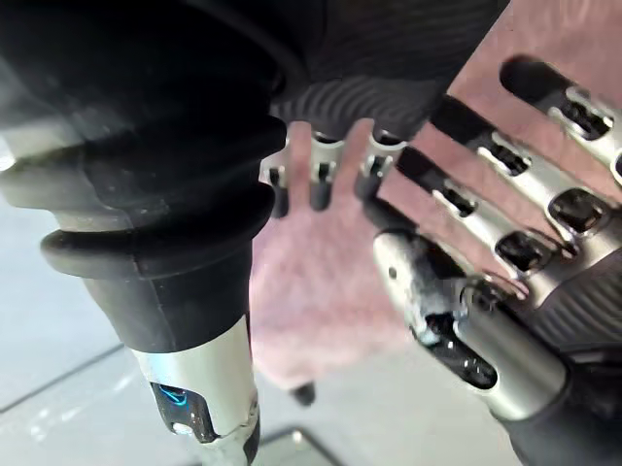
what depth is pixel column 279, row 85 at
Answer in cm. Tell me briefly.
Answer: Around 7.7cm.
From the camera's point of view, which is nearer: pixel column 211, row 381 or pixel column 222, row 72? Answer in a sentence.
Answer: Pixel column 222, row 72 is nearer the lens.
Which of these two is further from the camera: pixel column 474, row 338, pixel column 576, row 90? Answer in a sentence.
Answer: Pixel column 576, row 90 lies farther out.
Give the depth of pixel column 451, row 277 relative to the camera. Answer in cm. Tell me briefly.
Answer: About 10.4cm.
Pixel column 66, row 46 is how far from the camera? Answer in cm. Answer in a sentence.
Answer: It's 3.6cm away.
